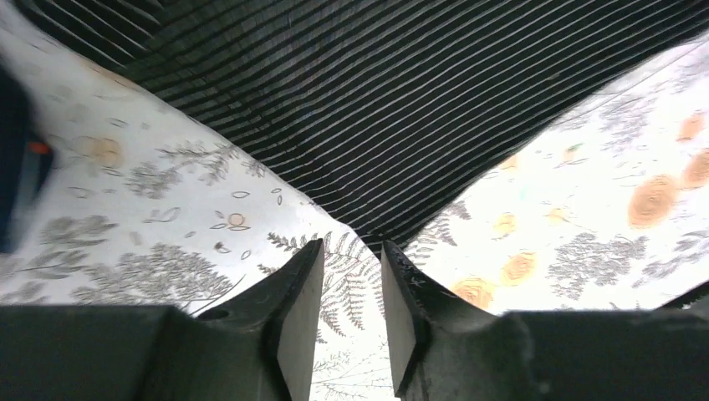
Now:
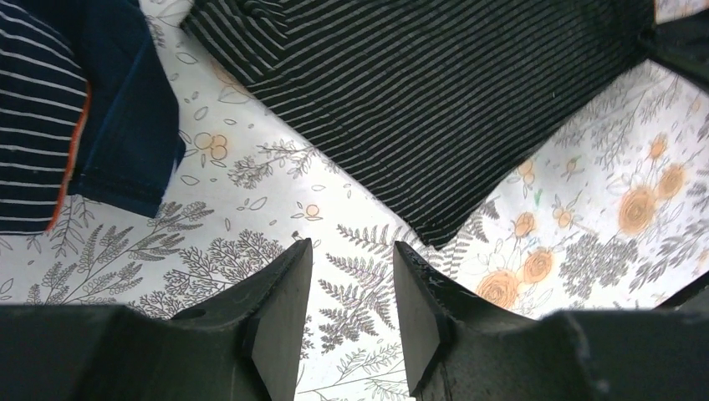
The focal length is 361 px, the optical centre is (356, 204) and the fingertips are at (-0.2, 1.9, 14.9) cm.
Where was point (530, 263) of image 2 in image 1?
[510, 266]
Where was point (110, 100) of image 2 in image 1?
out of view
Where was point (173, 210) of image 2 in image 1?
[67, 226]
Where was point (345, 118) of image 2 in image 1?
[264, 107]
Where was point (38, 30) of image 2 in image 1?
out of view
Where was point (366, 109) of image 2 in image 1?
[292, 95]
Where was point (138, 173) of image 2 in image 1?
out of view
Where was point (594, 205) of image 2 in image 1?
[596, 200]
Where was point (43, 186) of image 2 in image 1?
out of view
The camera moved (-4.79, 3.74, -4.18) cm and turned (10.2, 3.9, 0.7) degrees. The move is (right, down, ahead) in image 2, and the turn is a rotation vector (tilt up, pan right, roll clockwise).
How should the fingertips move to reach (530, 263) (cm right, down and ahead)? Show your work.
Same point in image 1: (510, 266)
Lens distortion: small
Corrected for the turn = (510, 266) rotated by (-10.2, -3.9, -0.7) degrees = (489, 331)
Shift in y = 331 - 263 = 68 px
Pixels from centre = 331 - 204 = 127 px
Depth = (focal length * move down - pixels from centre * move ahead) / shift = (361 * 3.74 - 127 * (-4.18)) / 68 = (1350.14 - (-530.86)) / 68 = 1881 / 68 = 27.7 cm
Right of the camera ~ 13.5 cm
Down from the camera ~ 4.6 cm
From the fingertips = (right, down, depth) - fingertips = (13.5, 4.6, 27.7) - (-0.2, 1.9, 14.9) = (13.7, 2.7, 12.8) cm
Between the fingers? no
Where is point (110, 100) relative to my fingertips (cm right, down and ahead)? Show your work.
Same point in image 1: out of view, so can't triangulate
Depth ~ 14.1 cm
Right of the camera = (x - centre x) * depth / focal length = (110 - 356) * 14.1 / 361 = -9.6 cm
Down from the camera = (y - centre y) * depth / focal length = (100 - 204) * 14.1 / 361 = -4.1 cm
From the fingertips = (right, down, depth) - fingertips = (-9.6, -4.1, 14.1) - (-0.2, 1.9, 14.9) = (-9.4, -6.0, -0.8) cm
Between the fingers? no
